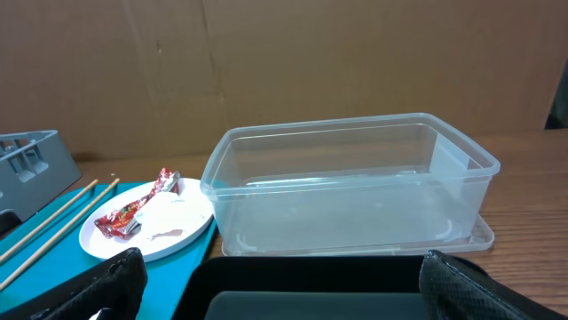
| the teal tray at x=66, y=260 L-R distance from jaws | Left 28 centimeters |
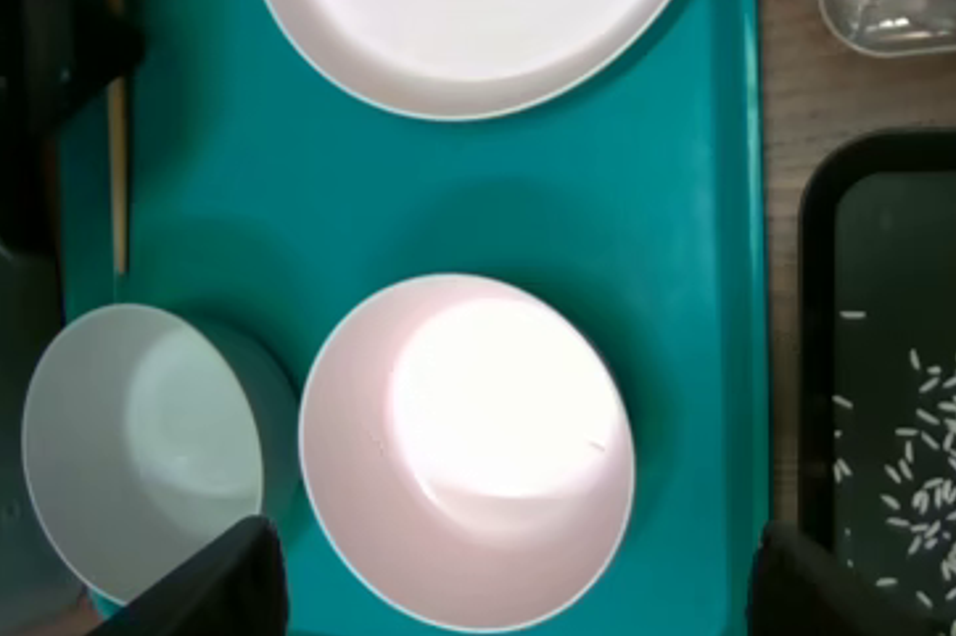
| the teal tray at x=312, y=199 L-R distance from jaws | Left 8 centimeters |
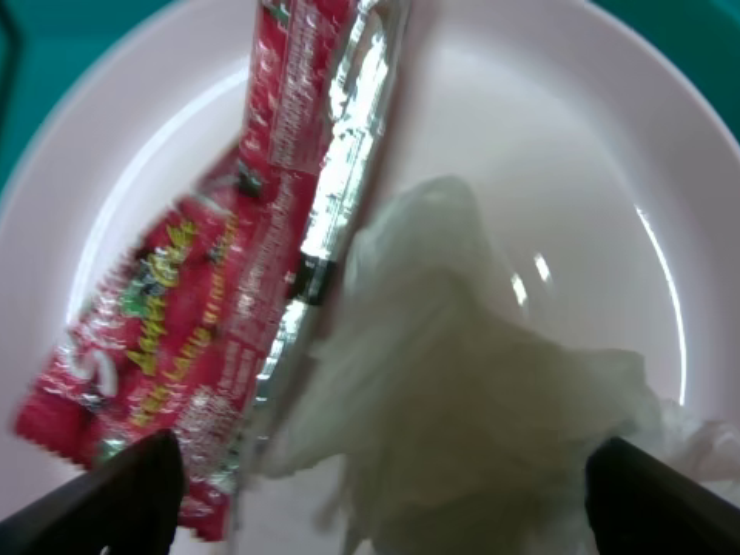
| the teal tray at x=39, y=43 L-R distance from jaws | Left 11 centimeters |
